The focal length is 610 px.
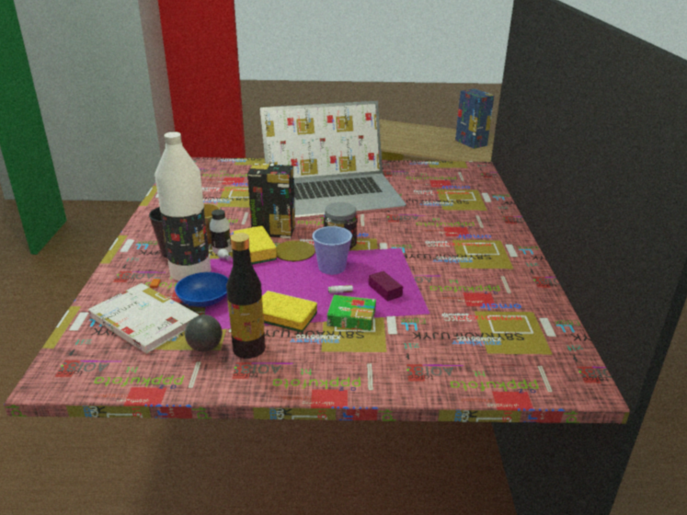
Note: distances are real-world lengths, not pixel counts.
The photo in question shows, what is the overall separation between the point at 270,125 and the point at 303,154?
12.2 cm

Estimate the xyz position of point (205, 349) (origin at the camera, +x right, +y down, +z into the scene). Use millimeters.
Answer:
(-244, 162, 1086)

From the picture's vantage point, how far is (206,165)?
6.214ft

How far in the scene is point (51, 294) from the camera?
2498 mm

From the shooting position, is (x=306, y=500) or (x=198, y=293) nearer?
(x=198, y=293)

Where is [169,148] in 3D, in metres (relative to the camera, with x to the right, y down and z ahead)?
(-0.339, -0.212, 1.198)

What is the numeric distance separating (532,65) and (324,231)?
69.1 centimetres

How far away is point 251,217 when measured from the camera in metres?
1.475

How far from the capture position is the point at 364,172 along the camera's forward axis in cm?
181.6

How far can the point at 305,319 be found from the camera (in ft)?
3.826

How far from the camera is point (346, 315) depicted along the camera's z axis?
1168 millimetres

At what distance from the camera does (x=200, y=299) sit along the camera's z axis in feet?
4.108

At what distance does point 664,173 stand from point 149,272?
3.331ft

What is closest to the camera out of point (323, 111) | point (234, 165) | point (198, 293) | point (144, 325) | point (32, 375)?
point (32, 375)

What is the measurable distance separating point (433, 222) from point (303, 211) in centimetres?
33.9

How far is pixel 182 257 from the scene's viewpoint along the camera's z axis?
1287mm

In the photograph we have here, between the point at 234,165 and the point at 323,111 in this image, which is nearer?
the point at 323,111
